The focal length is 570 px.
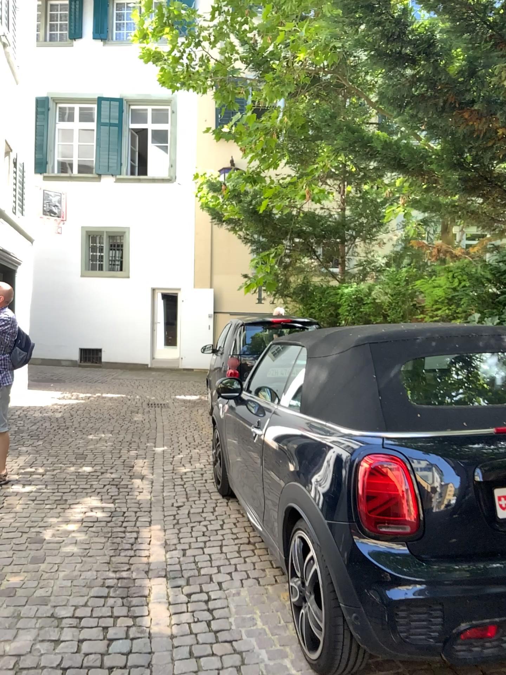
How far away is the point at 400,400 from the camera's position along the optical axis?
2266mm

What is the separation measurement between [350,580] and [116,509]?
8.91 ft

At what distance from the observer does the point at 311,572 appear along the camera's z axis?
7.48ft

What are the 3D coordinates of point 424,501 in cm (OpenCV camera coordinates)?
(61, 59, 201)

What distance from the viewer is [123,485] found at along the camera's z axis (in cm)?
491

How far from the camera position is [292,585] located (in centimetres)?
254

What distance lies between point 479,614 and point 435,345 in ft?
3.57

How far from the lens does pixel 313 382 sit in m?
2.65

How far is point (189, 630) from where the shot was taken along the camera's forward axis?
2648 millimetres

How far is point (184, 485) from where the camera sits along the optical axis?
16.3 feet

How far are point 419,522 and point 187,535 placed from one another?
2208 millimetres

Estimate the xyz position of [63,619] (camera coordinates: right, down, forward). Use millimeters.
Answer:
(-911, 1356, 2701)

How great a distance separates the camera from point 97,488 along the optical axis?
4.79 metres

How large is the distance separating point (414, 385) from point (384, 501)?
524mm

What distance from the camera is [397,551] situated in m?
1.97

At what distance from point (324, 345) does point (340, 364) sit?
0.17 m

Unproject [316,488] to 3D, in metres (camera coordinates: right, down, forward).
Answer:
(0.24, 0.59, 2.19)

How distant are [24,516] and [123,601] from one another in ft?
4.77
